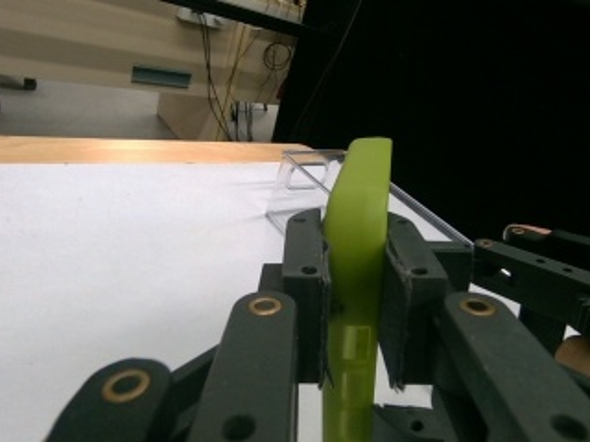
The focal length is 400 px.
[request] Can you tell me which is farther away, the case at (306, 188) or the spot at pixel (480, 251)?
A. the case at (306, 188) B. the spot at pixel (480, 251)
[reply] A.
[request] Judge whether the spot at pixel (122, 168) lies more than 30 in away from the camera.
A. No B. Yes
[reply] A.
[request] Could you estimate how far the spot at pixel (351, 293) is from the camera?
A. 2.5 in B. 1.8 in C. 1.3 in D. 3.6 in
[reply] D.
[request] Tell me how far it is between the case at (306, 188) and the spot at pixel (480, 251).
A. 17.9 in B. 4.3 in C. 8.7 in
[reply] C.
